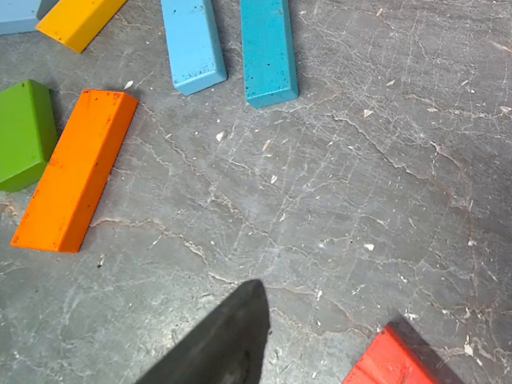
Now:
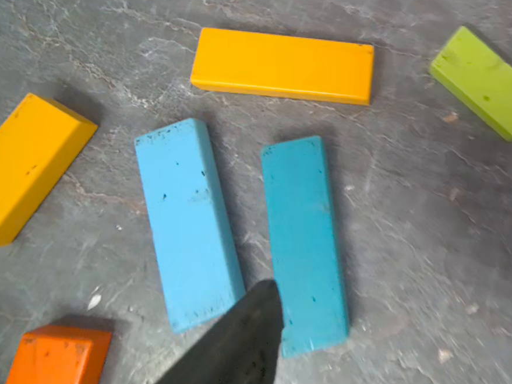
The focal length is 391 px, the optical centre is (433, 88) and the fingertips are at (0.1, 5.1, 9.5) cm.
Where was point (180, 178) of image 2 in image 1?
[185, 0]
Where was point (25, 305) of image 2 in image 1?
[86, 87]
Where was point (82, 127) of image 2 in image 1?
out of view
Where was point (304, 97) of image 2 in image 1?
out of view
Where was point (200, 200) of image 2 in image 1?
[196, 12]
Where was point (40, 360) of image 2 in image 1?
[92, 102]
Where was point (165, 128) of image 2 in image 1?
out of view
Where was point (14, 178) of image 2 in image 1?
[84, 5]
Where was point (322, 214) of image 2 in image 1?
[277, 16]
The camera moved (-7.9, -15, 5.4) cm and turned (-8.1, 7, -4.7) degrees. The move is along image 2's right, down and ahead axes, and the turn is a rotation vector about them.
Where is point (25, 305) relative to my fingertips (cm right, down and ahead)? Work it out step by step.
Match in image 1: (86, 87)
Lens distortion: small
Without the rotation = (86, 87) rotated by (8.1, -7, 4.7) degrees = (-14, -8)
Shift in y = -8 − 305 = -313 px
Pixels from centre = -8 − 88 = -96 px
Depth = (focal length × move down − pixels from centre × move ahead) ÷ shift = (391 × (-15) − (-96) × 5.4) ÷ (-313) = (-5865 − (-518.4)) ÷ (-313) = -5346.6 ÷ (-313) = 17.1 cm
Right of the camera ≈ -17.8 cm
Down from the camera ≈ 8.9 cm
Offset = (right, down, depth) − fingertips = (-17.8, 8.9, 17.1) − (0.1, 5.1, 9.5) = (-17.9, 3.8, 7.6) cm
Between the fingers? no
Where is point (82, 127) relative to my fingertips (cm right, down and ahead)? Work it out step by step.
Match in image 1: out of view, so can't triangulate
Depth by eye ≈ 19.2 cm
Right of the camera = (x − centre x) × depth ÷ focal length = (82 − 433) × 19.2 ÷ 391 = -17.2 cm
Down from the camera = (y − centre y) × depth ÷ focal length = (127 − 88) × 19.2 ÷ 391 = 1.9 cm
Offset = (right, down, depth) − fingertips = (-17.2, 1.9, 19.2) − (0.1, 5.1, 9.5) = (-17.3, -3.2, 9.7) cm
Between the fingers? no
